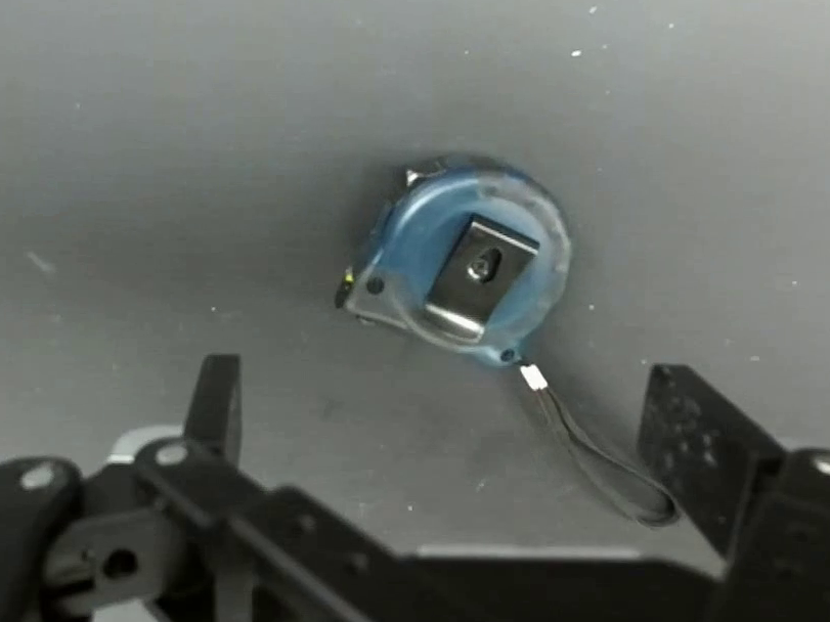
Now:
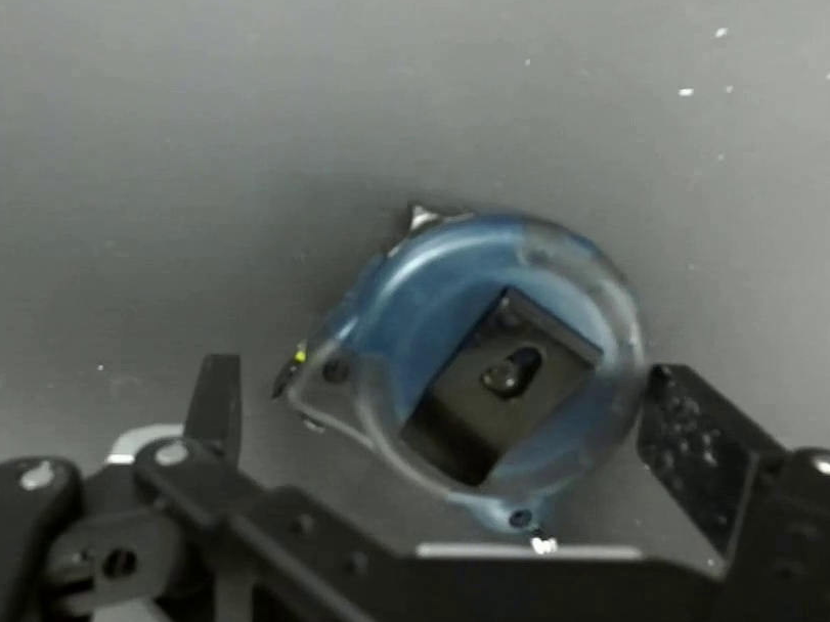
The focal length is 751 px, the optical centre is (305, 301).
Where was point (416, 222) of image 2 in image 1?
[409, 180]
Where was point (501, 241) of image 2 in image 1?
[465, 185]
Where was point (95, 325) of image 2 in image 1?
[204, 281]
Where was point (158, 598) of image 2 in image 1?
on the gripper
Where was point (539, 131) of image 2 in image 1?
[482, 97]
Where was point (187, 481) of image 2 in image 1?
on the gripper
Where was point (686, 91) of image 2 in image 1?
[576, 53]
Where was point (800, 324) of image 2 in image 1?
[678, 194]
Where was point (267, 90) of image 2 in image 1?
[293, 103]
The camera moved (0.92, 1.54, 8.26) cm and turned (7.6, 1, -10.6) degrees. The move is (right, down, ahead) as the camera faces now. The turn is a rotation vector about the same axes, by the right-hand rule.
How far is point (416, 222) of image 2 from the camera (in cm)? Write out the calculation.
Match in image 1: (409, 180)
Lens distortion: small
With the camera's turn undone = (409, 180) rotated by (-7.6, -1, 10.6) degrees = (406, 300)
Shift in y = 300 − 222 = 78 px
Pixels from centre = 300 − 301 = -1 px
Depth = (focal length × move down − pixels from centre × move ahead) / shift = (751 × 1.54 − (-1) × 8.26) / 78 = (1156.54 − (-8.26)) / 78 = 1164.8 / 78 = 14.9 cm
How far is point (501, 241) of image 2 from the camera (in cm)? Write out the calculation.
Match in image 1: (465, 185)
Lens distortion: small
With the camera's turn undone = (465, 185) rotated by (-7.6, -1, 10.6) degrees = (459, 315)
Shift in y = 315 − 241 = 74 px
Pixels from centre = 315 − 301 = 14 px
Depth = (focal length × move down − pixels from centre × move ahead) / shift = (751 × 1.54 − 14 × 8.26) / 74 = (1156.54 − 115.64) / 74 = 1040.9 / 74 = 14.1 cm
